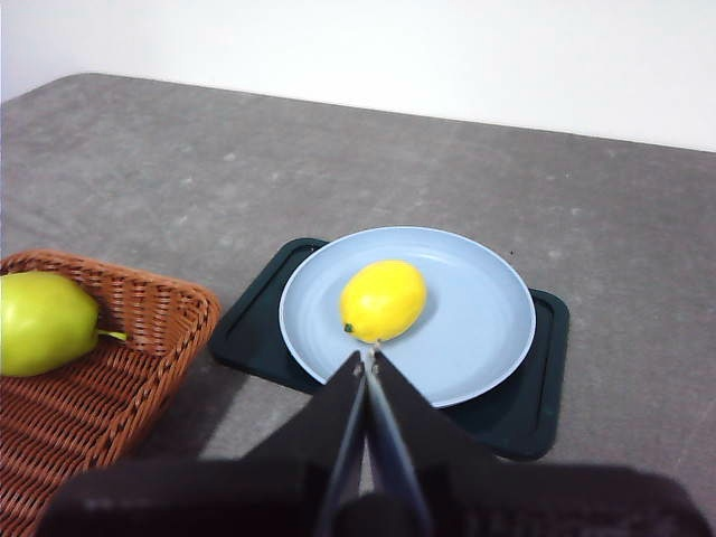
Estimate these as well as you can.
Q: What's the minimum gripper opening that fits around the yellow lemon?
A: 6.5 centimeters
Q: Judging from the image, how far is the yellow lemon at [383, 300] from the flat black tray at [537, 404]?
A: 12.9 centimeters
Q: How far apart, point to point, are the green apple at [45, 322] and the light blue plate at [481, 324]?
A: 31.0 centimeters or so.
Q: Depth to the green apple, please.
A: 33.3 centimeters.
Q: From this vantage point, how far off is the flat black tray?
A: 35.1 centimeters, roughly.
